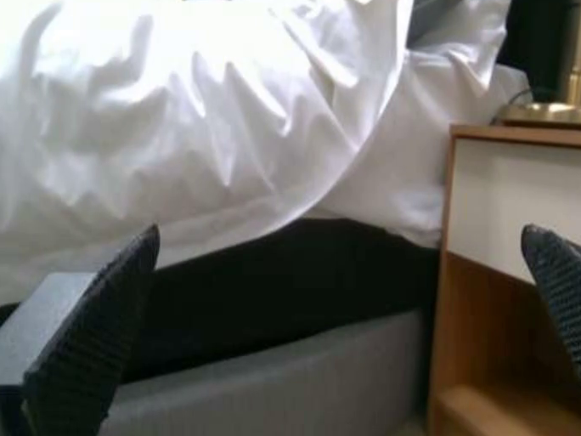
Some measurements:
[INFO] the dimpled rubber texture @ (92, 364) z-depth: 8.8cm
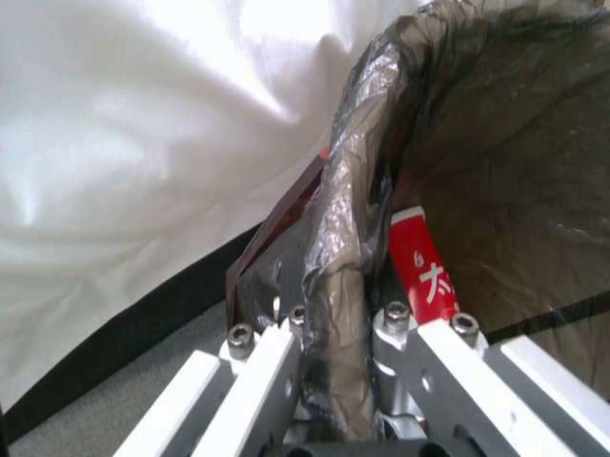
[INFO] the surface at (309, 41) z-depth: 19.4cm
